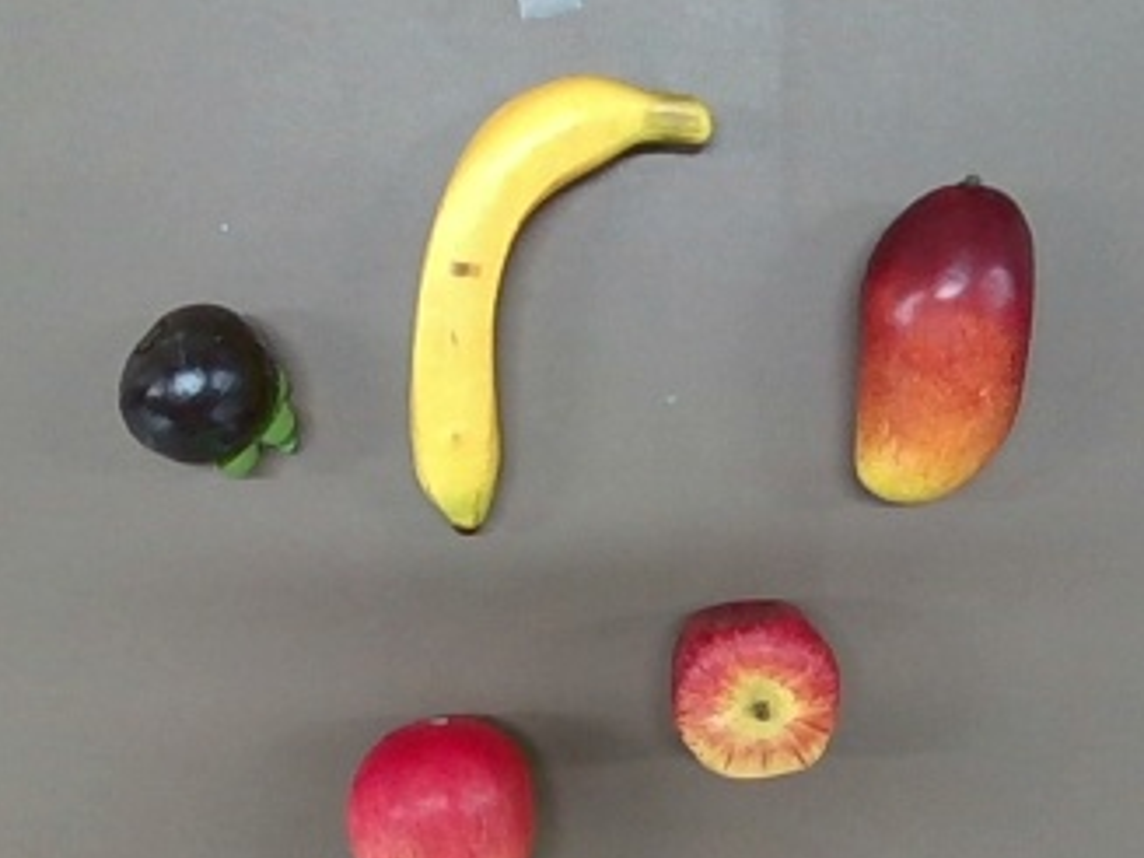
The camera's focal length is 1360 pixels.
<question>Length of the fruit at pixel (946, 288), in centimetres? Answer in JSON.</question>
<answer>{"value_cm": 11.5}</answer>
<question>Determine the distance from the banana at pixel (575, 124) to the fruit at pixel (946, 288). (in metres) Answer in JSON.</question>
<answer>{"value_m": 0.148}</answer>
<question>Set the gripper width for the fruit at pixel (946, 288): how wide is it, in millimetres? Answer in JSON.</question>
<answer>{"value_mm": 58}</answer>
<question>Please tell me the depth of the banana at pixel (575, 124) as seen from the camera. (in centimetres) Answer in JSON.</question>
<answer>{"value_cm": 50.4}</answer>
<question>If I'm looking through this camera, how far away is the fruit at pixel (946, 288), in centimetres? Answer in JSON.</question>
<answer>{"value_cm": 48.3}</answer>
